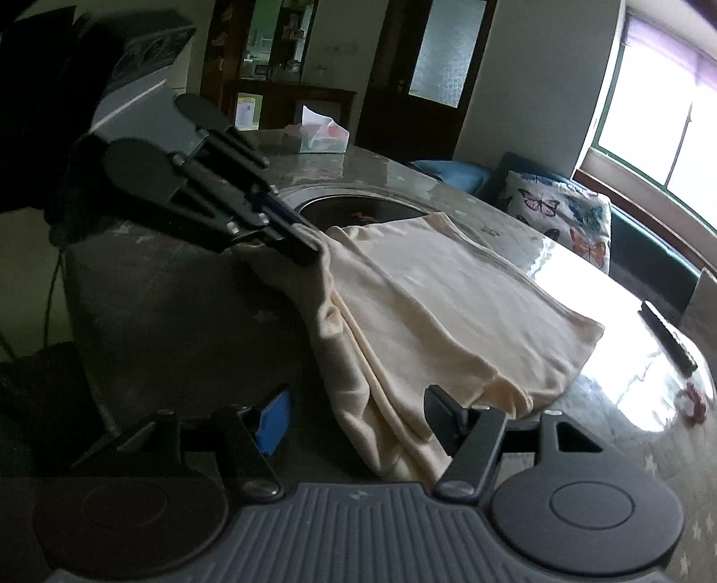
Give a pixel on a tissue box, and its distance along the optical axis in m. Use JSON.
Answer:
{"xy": [321, 134], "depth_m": 0.624}

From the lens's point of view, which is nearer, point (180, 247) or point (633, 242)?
point (180, 247)

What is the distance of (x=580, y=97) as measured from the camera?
129.0 centimetres

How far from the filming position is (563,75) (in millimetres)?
1288

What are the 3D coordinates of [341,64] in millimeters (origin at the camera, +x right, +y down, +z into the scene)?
(-147, -2032, 2186)

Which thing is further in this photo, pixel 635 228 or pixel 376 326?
pixel 635 228

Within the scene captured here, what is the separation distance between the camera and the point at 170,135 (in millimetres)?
152

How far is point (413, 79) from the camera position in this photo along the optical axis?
2.193 m

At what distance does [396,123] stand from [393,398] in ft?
8.765

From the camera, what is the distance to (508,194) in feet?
4.841

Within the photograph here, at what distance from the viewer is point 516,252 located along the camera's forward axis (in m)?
0.456

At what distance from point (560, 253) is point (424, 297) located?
1.281ft

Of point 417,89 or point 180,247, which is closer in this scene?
point 180,247

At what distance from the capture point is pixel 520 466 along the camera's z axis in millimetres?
165

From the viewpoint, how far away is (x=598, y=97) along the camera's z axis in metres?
1.215

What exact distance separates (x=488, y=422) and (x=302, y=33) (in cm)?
372.0

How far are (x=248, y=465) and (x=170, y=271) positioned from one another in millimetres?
246

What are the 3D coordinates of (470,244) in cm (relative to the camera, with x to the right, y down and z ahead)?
(15.1, -9.0, 42.6)
